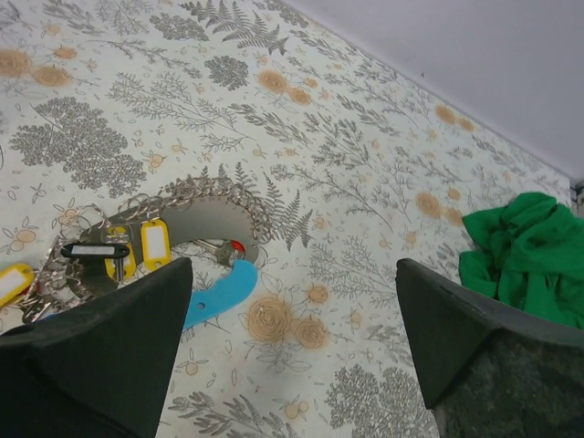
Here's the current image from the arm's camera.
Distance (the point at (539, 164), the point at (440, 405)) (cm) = 64
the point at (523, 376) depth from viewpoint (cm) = 7
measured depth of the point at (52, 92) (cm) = 35
